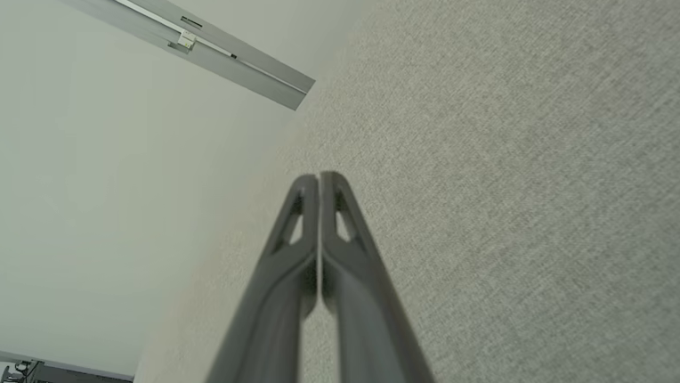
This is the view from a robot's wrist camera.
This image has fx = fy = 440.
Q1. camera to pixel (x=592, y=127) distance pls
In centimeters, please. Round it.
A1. About 17 centimeters.

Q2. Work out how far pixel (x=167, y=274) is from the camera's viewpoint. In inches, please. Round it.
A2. About 41 inches.

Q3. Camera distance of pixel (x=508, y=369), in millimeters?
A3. About 171 millimeters.

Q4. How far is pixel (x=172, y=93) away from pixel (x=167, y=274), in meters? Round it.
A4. About 0.48 meters.

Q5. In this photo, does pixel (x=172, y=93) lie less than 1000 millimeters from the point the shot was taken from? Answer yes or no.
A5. Yes.

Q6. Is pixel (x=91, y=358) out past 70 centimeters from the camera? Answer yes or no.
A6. Yes.

